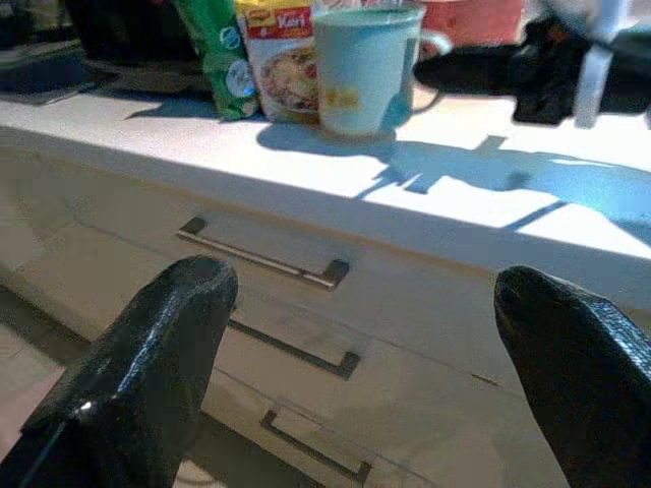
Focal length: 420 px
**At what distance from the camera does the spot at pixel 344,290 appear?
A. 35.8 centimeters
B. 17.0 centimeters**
A. 35.8 centimeters

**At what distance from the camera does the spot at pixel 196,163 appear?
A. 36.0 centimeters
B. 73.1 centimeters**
A. 36.0 centimeters

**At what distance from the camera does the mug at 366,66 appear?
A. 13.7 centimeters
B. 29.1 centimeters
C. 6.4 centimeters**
B. 29.1 centimeters

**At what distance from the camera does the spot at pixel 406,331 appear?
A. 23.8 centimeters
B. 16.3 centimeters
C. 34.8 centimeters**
C. 34.8 centimeters

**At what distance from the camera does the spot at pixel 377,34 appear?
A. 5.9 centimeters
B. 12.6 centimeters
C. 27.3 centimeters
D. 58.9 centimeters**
C. 27.3 centimeters

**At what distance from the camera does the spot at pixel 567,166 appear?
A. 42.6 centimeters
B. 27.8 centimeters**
B. 27.8 centimeters

